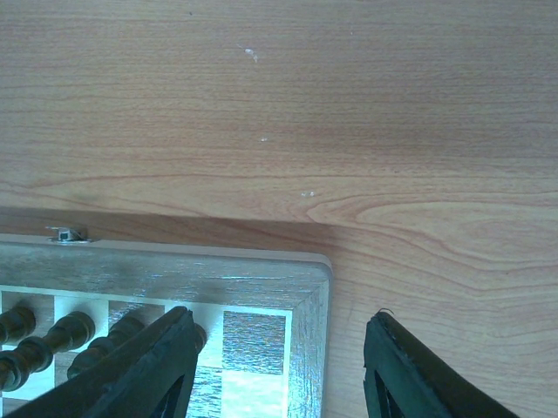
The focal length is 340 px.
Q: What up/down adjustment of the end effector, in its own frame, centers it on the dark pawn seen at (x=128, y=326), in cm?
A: down 5 centimeters
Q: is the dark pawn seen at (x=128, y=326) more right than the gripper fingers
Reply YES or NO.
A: NO
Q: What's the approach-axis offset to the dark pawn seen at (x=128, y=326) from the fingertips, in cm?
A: 5 centimeters
